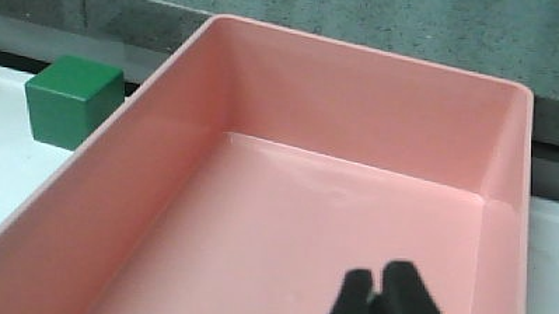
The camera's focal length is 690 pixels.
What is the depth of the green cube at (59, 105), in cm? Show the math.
Physical size ≈ 7.1 cm
Edges: (32, 134), (101, 64)
Size in the image = sqrt((101 - 32)^2 + (134 - 64)^2) = 98 px
Depth = focal length * physical size / size in the image = 690 * 7.1 / 98 = 50.0 cm
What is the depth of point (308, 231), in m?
0.48
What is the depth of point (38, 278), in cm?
34.1
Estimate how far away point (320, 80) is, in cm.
51.7
